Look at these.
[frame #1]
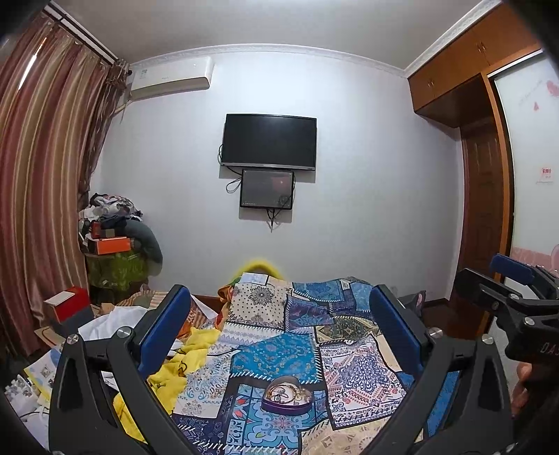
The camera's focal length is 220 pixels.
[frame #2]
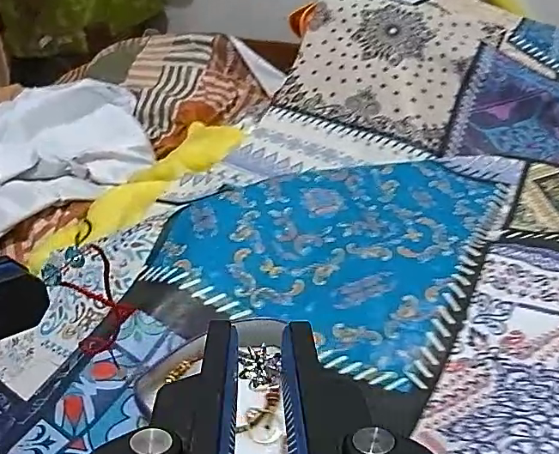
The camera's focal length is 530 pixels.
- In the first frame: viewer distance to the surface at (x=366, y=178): 5.6 feet.
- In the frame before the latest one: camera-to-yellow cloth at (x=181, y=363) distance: 1.6 feet.
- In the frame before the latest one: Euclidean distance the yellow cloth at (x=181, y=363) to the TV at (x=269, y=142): 5.0 feet.
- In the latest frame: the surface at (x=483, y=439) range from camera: 0.7 feet.
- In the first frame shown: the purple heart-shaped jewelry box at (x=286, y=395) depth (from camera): 1.1 feet.
